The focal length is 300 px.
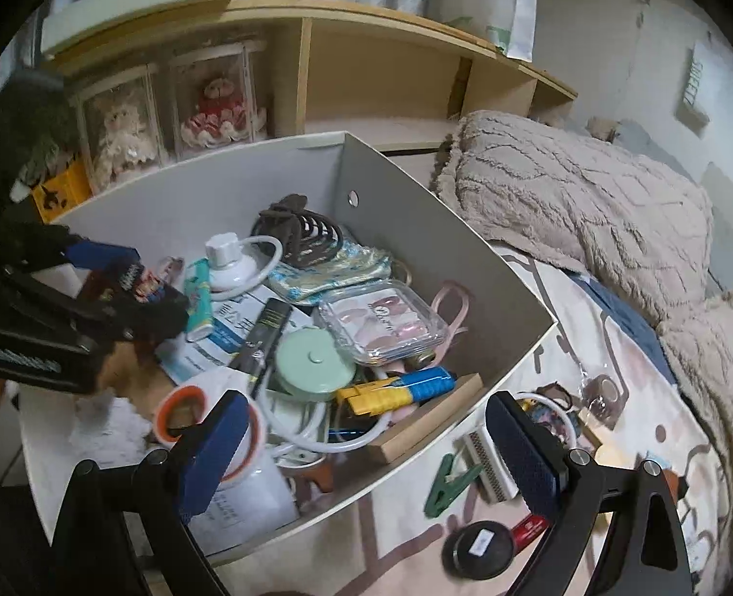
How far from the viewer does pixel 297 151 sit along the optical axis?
0.851 ft

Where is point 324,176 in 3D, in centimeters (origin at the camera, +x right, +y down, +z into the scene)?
(-4.5, -13.1, 30.2)

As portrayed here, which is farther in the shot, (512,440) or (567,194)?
(567,194)

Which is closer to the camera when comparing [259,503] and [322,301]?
[259,503]

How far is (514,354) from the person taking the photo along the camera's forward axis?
0.634ft

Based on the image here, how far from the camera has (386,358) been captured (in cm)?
18.1

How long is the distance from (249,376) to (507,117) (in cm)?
61.5

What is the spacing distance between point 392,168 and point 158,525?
0.272 m

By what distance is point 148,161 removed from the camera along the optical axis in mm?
378

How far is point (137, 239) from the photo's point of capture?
0.212m

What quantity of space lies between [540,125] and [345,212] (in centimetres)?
49.1

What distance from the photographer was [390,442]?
14.8 centimetres

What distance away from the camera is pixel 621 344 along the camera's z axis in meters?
0.293

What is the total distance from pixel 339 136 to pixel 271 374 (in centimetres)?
23.4

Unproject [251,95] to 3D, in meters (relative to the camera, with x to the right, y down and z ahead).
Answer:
(-0.192, -0.341, 0.392)

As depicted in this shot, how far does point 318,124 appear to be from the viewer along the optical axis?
0.632 m

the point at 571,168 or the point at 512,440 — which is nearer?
the point at 512,440
